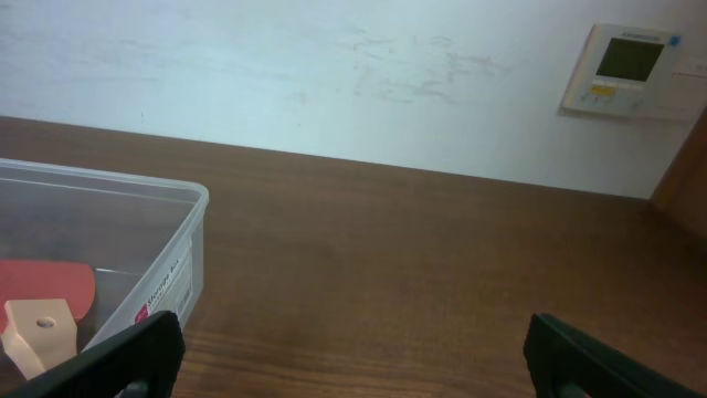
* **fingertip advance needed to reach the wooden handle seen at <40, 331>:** 4.1 in
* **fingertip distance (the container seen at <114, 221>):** 11.4 in
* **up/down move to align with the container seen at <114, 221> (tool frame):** down 2.9 in
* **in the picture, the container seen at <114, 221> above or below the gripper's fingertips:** above
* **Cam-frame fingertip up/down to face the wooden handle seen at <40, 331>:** down
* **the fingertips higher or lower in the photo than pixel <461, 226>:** lower
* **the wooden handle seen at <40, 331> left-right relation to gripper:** left
